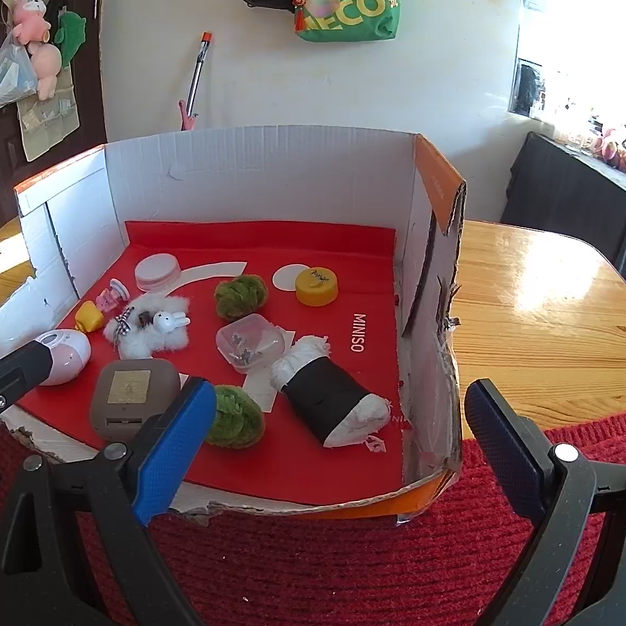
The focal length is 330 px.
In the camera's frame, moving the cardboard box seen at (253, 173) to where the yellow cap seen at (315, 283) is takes 5.0cm to the right, 8.6cm down and 0.9cm back.
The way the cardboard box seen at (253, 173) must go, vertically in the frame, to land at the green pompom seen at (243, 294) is down.
